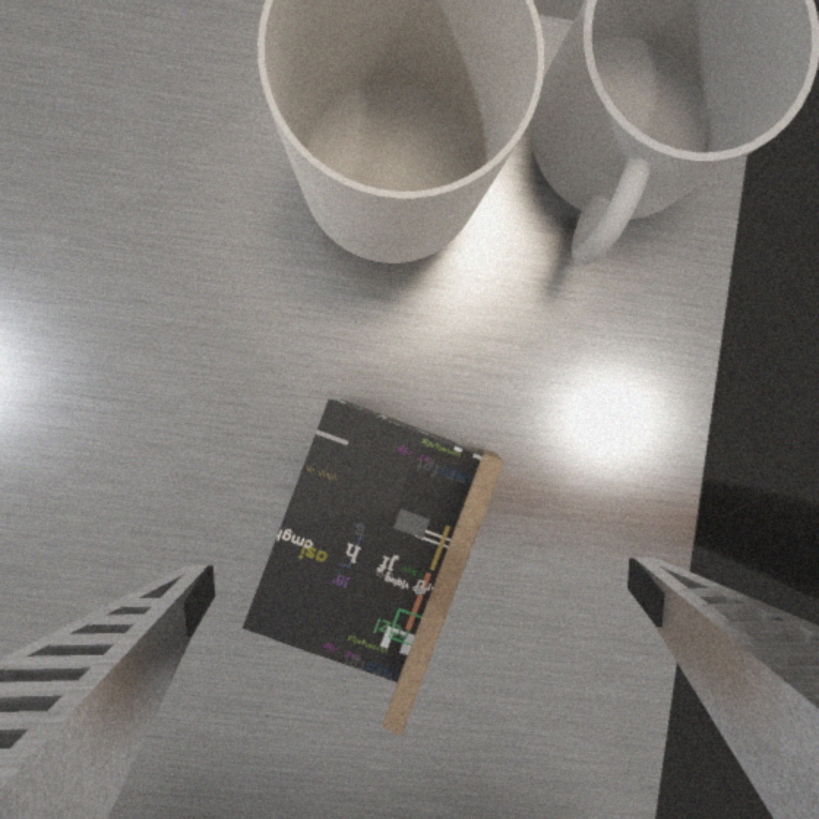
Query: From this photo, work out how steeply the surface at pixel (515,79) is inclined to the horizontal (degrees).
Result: 89
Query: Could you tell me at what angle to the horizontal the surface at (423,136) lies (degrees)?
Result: 0
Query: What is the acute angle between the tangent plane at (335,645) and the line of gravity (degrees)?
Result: 90
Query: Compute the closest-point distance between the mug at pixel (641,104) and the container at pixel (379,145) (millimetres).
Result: 24
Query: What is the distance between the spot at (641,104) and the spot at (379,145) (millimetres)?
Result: 129
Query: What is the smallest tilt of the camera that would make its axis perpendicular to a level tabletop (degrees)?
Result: 4
